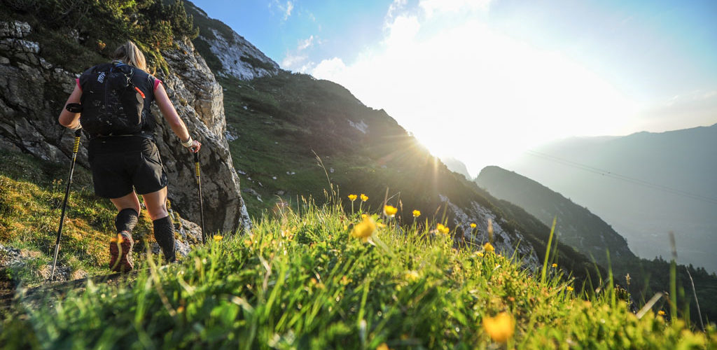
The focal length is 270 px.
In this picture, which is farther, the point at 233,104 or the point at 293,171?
the point at 233,104

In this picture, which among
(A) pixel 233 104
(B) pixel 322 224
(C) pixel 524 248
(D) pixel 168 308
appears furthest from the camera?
(A) pixel 233 104

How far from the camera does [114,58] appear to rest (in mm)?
3830

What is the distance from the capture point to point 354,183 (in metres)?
21.8

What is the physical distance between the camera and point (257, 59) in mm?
64375

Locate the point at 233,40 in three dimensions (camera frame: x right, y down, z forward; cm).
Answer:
(-2797, -3016, 6153)

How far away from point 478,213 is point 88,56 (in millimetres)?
22667

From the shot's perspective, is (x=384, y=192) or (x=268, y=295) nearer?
(x=268, y=295)

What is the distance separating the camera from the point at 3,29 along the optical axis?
6039mm

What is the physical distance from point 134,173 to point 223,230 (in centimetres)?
567

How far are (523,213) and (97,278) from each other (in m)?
41.6

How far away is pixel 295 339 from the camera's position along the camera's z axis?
1325 mm

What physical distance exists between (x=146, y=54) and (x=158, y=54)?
760 mm

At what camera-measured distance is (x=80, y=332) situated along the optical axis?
130 centimetres

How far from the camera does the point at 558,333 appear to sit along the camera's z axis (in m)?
1.56

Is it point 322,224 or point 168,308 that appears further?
point 322,224

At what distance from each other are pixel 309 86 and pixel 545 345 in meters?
59.7

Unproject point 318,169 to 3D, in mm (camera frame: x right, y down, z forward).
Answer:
(-3302, -497, 22953)

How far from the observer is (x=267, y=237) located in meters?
2.62

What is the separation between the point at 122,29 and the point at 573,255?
35192mm

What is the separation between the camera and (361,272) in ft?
6.55

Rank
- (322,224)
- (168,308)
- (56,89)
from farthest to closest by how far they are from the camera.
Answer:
(56,89) > (322,224) > (168,308)

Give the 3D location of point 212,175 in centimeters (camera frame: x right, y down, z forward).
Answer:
(-467, 1, 880)
